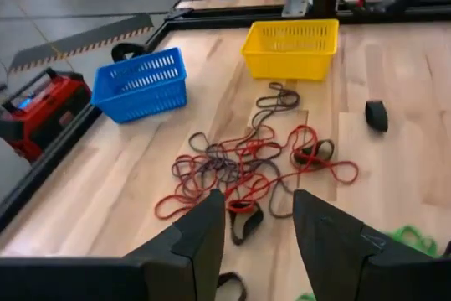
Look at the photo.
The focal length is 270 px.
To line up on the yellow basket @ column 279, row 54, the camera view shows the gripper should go up.
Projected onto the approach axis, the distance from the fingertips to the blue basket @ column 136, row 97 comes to 32.7 cm.
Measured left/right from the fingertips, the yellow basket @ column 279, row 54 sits 5.9 cm right.
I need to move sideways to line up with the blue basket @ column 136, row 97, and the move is 16.4 cm left.
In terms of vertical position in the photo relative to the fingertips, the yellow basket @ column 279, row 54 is further up.
